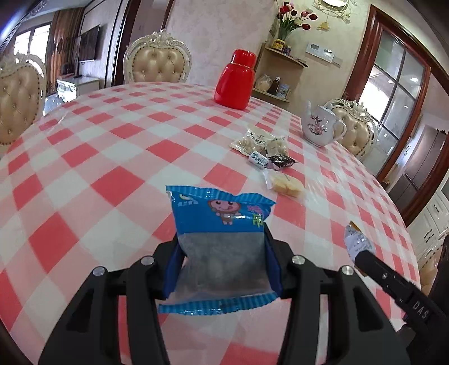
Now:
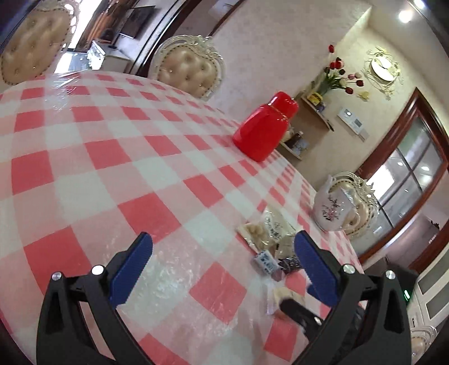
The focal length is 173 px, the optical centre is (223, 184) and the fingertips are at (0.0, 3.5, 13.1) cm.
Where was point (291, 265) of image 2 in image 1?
[280, 159]
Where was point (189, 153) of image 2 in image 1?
[182, 116]
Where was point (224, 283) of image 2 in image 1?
[228, 173]
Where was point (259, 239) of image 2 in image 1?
[248, 148]
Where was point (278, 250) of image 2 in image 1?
[268, 154]
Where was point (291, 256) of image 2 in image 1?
[278, 154]
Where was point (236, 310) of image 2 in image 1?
[241, 187]
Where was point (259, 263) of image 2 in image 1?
[252, 160]
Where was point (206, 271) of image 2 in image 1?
[213, 168]
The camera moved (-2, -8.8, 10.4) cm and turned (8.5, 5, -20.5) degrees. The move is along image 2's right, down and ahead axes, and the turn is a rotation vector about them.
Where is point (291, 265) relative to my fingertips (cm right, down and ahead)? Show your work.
Match in image 1: (280, 159)
Lens distortion: too large to triangulate
Depth by eye ≈ 23.1 cm
Right of the camera ≈ 10.4 cm
Down from the camera ≈ 12.4 cm
From the fingertips = (right, down, depth) - fingertips = (10.4, 12.4, 23.1) - (0.0, 3.5, 13.1) = (10.4, 8.9, 10.0) cm
Would closing now pinch that exact spot? no
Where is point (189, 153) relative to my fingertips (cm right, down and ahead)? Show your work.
Match in image 1: (182, 116)
Lens distortion: too large to triangulate
Depth by eye ≈ 33.0 cm
Right of the camera ≈ -6.6 cm
Down from the camera ≈ -6.1 cm
From the fingertips = (right, down, depth) - fingertips = (-6.6, -6.1, 33.0) - (0.0, 3.5, 13.1) = (-6.6, -9.6, 19.9) cm
Would closing now pinch that exact spot? no
